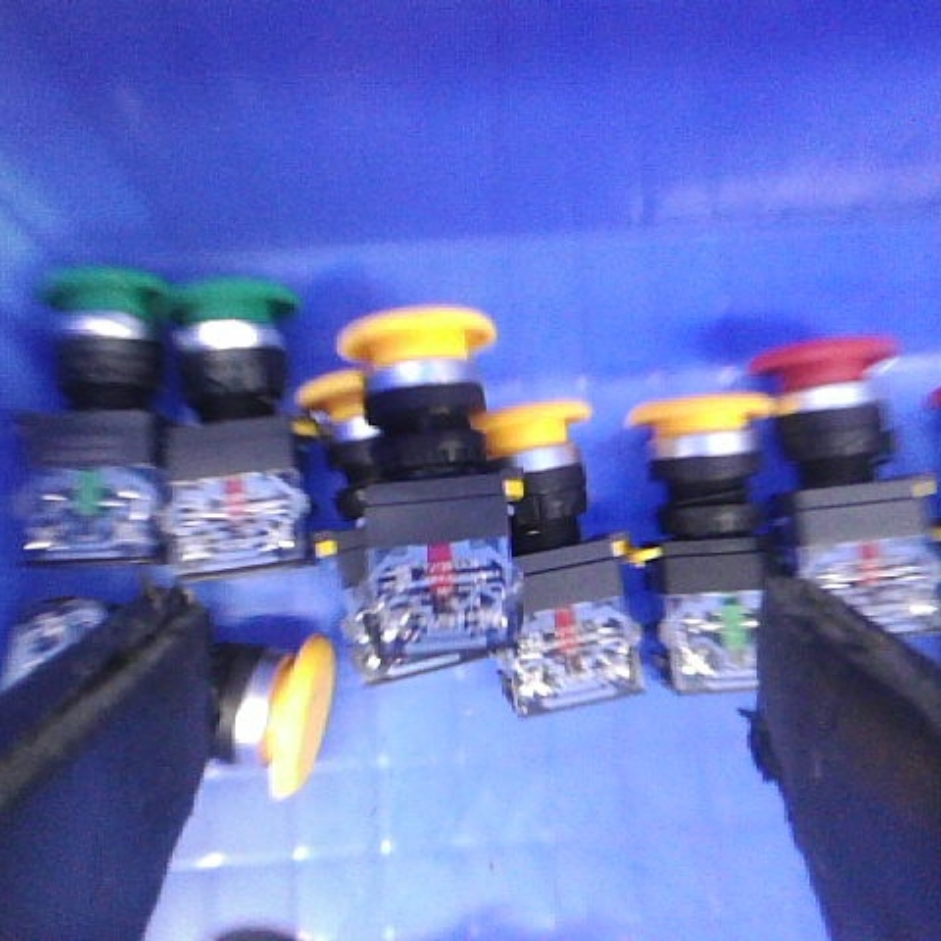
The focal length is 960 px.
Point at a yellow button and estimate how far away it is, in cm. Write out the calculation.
Location: (428, 332)
Edges: (337, 343), (495, 327)
Size in pixels = sqrt((495 - 337)**2 + (343 - 327)**2) = 159 px
True size ~ 3.7 cm
Distance from the camera = focal length * true size / size in pixels = 960 * 3.7 / 159 = 22.3 cm
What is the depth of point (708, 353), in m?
0.283
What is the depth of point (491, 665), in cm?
26.3
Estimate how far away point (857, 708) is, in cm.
8.7
